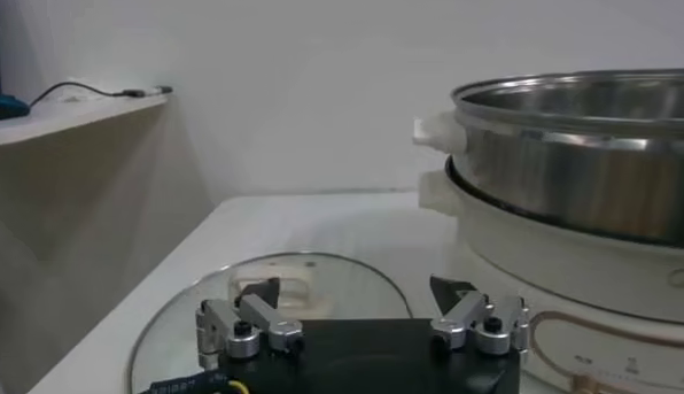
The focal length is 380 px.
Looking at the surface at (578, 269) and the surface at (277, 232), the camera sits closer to the surface at (578, 269).
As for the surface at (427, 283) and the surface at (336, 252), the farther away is the surface at (336, 252).
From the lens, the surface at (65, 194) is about 0.794 m away.
